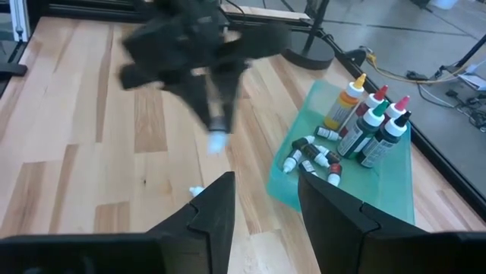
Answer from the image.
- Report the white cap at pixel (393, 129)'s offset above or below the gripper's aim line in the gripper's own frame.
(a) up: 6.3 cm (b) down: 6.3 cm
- b
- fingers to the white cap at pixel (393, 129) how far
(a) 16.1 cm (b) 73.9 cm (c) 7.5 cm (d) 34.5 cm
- d
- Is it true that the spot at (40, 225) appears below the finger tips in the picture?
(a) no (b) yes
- b
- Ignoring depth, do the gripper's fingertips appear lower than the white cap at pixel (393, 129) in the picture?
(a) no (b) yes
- b
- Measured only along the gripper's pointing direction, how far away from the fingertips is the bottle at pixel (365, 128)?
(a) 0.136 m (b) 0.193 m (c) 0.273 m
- c
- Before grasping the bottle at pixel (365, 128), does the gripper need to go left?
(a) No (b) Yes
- a
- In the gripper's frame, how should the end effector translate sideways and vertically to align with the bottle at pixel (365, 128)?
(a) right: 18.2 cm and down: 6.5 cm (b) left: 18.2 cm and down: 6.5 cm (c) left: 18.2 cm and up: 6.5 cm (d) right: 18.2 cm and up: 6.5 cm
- a
